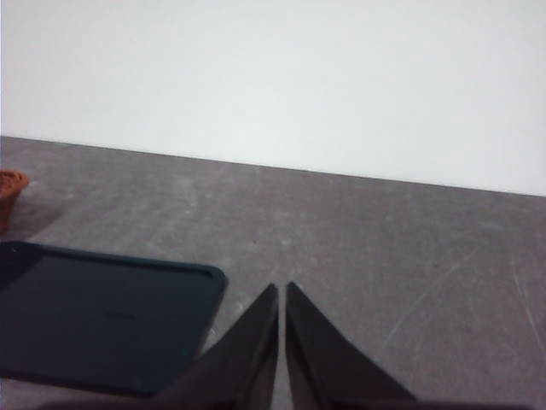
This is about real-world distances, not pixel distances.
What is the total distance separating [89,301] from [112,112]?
0.484 meters

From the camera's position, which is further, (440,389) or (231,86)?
(231,86)

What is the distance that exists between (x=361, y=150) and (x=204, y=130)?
0.298m

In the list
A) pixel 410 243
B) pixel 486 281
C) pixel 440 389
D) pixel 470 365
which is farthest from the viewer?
pixel 410 243

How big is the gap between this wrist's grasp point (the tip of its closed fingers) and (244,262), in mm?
330

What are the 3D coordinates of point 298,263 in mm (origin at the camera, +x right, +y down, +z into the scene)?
(22, 71, 454)

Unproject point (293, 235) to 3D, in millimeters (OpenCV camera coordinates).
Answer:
(19, 42, 515)

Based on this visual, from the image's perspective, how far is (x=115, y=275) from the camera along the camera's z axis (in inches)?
15.97

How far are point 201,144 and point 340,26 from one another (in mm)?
327

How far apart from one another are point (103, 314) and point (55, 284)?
0.245 ft

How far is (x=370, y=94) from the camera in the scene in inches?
26.26

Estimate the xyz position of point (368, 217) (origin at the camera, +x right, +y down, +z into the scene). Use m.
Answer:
(0.133, 0.020, 0.579)

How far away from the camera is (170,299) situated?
37.7cm

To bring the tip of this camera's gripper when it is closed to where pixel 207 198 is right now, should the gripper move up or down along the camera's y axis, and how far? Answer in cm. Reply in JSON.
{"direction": "up", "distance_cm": 3.8}

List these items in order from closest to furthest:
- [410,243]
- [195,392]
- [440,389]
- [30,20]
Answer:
[195,392], [440,389], [410,243], [30,20]

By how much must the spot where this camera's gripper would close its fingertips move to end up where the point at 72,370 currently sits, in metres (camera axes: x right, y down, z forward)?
(-0.158, 0.097, 0.171)

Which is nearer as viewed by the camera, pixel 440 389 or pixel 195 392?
pixel 195 392

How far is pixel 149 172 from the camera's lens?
678 millimetres

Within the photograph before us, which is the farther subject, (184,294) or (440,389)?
(184,294)

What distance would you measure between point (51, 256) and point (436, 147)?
24.16 inches

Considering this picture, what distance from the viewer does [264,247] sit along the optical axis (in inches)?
19.02

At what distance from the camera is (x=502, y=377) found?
0.322 m

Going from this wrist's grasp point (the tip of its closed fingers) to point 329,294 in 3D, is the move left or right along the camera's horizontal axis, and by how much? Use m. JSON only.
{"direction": "right", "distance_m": 0.052}

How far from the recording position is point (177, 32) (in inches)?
26.33

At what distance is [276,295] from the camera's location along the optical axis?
0.378ft

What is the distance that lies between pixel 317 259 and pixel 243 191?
216 mm

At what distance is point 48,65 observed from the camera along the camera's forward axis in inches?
28.44
